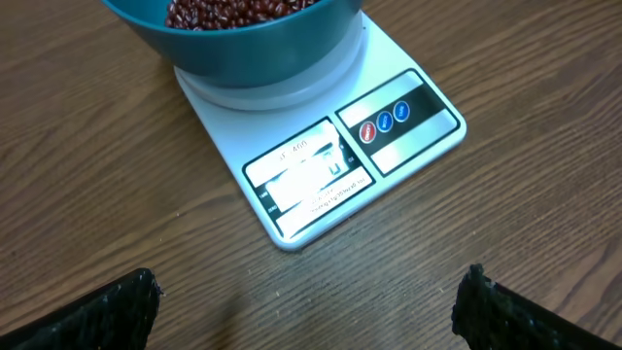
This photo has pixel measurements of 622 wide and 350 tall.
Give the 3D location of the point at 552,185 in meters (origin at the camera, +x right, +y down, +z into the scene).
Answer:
(0.161, 0.006, 0.210)

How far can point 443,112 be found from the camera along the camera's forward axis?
8.53 inches

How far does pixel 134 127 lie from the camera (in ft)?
0.810

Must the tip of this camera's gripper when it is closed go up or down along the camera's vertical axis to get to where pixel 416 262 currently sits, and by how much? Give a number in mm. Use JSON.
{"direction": "down", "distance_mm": 20}

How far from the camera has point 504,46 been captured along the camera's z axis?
0.257 meters

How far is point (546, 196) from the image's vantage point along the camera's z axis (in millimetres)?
207

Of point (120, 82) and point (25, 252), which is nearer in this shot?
point (25, 252)

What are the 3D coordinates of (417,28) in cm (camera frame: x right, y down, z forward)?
(9.0, -12.7, 26.9)

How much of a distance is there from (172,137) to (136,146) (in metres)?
0.028

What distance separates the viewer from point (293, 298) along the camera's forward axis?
0.628ft

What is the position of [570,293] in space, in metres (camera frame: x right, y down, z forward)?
(0.152, 0.069, 0.184)

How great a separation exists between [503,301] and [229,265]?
0.162 meters

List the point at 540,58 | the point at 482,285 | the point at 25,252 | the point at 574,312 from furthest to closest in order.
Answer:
the point at 540,58
the point at 25,252
the point at 574,312
the point at 482,285

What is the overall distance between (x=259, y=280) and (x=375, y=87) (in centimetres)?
15.1

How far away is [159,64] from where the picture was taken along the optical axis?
0.888ft

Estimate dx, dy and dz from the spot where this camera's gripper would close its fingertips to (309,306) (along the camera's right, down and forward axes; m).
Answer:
(-0.001, 0.045, 0.094)

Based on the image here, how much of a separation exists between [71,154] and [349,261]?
22.5 cm

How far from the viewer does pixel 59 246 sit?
0.697 ft

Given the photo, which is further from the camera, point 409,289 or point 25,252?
point 25,252

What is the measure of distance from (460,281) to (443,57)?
0.174 metres

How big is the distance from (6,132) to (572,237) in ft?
1.382

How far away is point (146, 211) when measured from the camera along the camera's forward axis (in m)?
0.219

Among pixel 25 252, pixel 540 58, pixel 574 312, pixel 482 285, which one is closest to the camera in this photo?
pixel 482 285

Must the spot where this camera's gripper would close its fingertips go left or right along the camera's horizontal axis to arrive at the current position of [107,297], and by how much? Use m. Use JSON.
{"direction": "left", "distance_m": 0.047}

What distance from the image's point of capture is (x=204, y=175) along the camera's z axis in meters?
0.227

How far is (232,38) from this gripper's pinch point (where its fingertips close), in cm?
11.3

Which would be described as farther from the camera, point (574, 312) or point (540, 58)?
point (540, 58)
